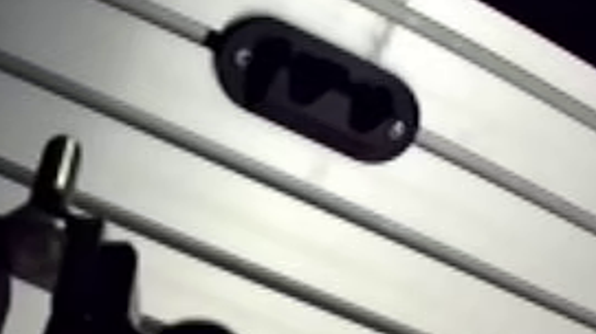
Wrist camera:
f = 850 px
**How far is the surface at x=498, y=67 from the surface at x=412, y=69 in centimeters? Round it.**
5 centimeters.

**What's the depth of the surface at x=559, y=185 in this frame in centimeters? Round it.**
44 centimeters.

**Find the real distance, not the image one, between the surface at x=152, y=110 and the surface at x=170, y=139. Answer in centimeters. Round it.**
2 centimeters.

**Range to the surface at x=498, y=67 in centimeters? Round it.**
42 centimeters.

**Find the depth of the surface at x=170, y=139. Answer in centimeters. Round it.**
41 centimeters.

